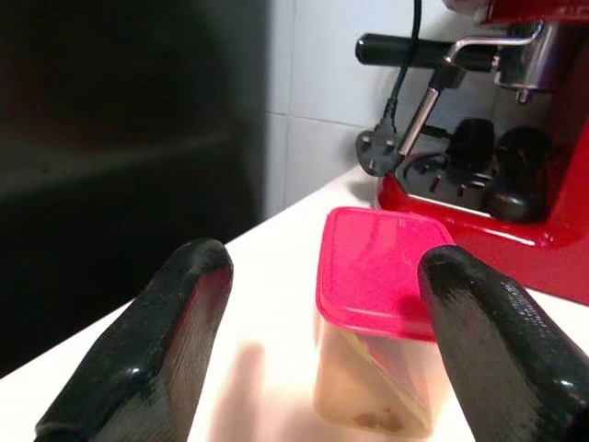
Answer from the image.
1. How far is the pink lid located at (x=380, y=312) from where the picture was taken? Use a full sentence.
From the viewpoint of this photo, the pink lid located at (x=380, y=312) is 13.4 centimeters away.
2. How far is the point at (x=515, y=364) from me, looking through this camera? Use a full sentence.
The range from the camera to the point at (x=515, y=364) is 6.1 centimeters.
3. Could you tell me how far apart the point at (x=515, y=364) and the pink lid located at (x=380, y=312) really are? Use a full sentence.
The distance of the point at (x=515, y=364) from the pink lid located at (x=380, y=312) is about 7.4 centimeters.
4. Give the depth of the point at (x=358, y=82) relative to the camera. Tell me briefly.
The depth of the point at (x=358, y=82) is 53.1 centimeters.
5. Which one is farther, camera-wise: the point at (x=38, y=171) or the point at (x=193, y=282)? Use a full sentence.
Out of the point at (x=38, y=171) and the point at (x=193, y=282), the one further from the camera is the point at (x=38, y=171).
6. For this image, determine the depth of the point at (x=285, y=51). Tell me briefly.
The camera depth at the point at (x=285, y=51) is 57.4 centimeters.
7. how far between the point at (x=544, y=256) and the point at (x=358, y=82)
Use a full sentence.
Between the point at (x=544, y=256) and the point at (x=358, y=82), the distance is 36.3 centimeters.
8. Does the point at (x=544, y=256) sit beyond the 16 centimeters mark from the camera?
yes
